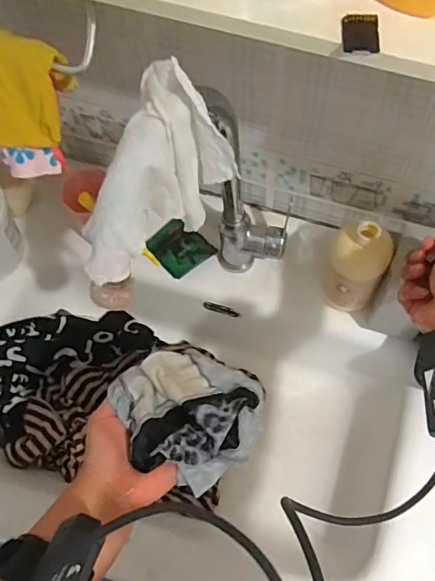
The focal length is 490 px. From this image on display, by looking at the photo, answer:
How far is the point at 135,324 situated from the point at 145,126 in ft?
1.521

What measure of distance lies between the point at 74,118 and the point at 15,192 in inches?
5.38

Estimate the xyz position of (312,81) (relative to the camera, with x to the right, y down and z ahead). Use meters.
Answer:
(0.092, -0.196, 0.492)

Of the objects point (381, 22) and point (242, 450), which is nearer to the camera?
point (381, 22)

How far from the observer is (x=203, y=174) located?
1.417 feet

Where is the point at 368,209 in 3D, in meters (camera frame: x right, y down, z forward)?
(0.189, -0.099, 0.617)

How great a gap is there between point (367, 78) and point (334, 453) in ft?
1.556

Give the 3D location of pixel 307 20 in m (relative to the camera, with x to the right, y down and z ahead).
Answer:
(0.061, -0.179, 0.354)

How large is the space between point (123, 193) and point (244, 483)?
490 millimetres

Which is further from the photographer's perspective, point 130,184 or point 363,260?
point 363,260

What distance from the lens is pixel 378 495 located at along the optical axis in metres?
0.563

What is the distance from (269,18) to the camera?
1.189 feet

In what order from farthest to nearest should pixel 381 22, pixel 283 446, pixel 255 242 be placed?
pixel 283 446
pixel 255 242
pixel 381 22

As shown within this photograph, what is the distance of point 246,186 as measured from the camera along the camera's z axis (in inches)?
26.31

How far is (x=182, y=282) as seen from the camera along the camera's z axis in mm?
678

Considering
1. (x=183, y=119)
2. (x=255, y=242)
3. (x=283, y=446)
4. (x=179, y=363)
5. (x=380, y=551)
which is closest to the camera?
(x=183, y=119)

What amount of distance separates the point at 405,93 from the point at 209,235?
0.335 metres

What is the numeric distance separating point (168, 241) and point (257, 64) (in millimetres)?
274

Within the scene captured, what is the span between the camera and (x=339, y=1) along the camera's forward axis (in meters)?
0.352

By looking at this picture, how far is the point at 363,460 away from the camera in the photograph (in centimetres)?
60.4

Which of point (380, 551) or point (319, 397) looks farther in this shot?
point (319, 397)

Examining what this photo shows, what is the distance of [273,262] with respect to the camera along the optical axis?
2.247 ft

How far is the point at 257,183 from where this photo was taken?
65.5 centimetres
